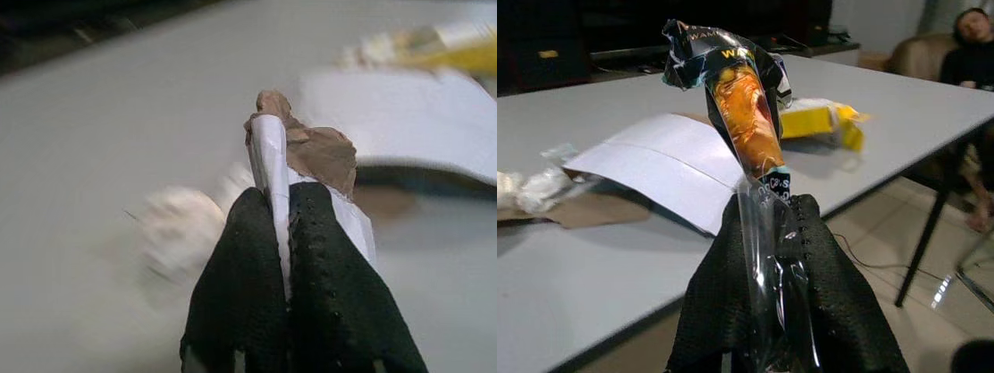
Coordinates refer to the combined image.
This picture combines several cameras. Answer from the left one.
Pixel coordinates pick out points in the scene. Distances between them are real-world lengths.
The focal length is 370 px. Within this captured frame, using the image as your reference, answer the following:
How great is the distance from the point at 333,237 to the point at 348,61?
18.31 inches

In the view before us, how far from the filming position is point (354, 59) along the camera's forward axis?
474mm

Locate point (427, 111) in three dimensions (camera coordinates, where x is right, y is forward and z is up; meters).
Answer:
(0.147, 0.300, 0.062)

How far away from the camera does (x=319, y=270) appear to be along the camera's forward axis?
0.061m

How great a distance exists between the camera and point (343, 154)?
11.8 cm

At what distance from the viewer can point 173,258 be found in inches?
9.02

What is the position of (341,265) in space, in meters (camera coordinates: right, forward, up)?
(0.016, 0.063, -0.013)

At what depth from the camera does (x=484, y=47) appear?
0.386 meters

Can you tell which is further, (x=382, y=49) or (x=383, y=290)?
(x=382, y=49)

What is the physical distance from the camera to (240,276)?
2.43 inches

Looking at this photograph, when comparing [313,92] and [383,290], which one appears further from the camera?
[313,92]

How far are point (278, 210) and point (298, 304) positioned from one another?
0.076 ft

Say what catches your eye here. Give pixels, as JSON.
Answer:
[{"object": "folded white-and-brown paper scrap", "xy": [291, 146]}]

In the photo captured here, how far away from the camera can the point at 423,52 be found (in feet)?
1.357

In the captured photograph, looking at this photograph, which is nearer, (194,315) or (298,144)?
(194,315)

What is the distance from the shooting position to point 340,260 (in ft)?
0.208

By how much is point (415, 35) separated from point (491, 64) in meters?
0.095

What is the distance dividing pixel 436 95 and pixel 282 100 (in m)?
0.273
